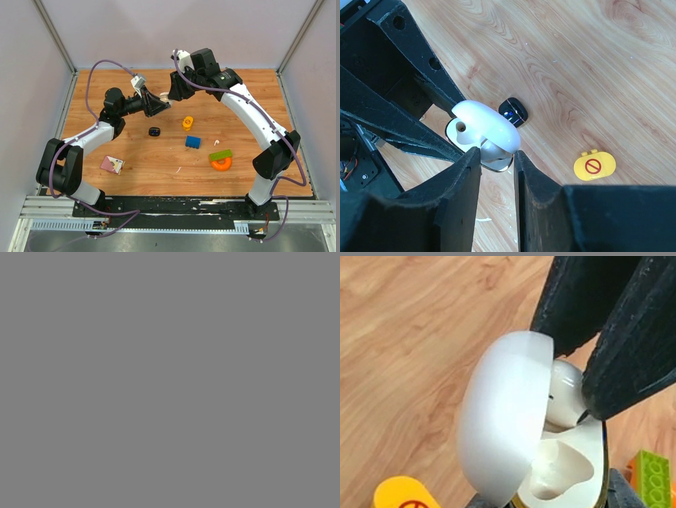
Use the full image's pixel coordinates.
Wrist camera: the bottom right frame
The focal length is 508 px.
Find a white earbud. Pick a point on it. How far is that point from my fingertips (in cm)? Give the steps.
Where the fingertips would meet: at (558, 477), depth ≈ 14.9 cm
White earbud: at (564, 391), depth ≈ 12.3 cm
Forward = object depth - fingertip depth = 12.3 - 14.9 = -2.6 cm
Right of the fingertips ≈ 0.2 cm
Down from the fingertips ≈ -2.4 cm
Total distance = sqrt(forward^2 + right^2 + down^2) = sqrt((-2.6)^2 + 0.2^2 + (-2.4)^2) = 3.5 cm
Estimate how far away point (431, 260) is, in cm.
58.7
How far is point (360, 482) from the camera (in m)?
0.382
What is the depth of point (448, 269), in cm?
59.0
